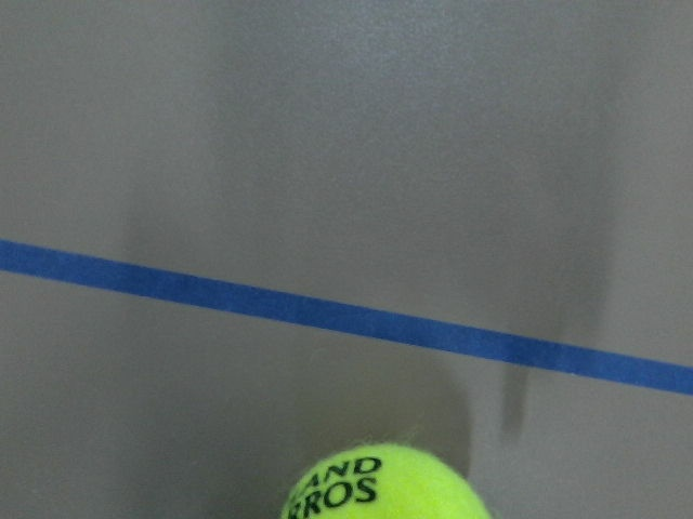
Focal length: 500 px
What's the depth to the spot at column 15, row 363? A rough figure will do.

~16 cm

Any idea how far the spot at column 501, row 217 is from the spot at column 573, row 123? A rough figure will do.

~4 cm

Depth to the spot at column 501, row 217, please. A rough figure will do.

~17 cm

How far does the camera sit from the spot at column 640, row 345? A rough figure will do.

~17 cm

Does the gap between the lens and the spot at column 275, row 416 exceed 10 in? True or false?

false

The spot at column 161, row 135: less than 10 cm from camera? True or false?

false

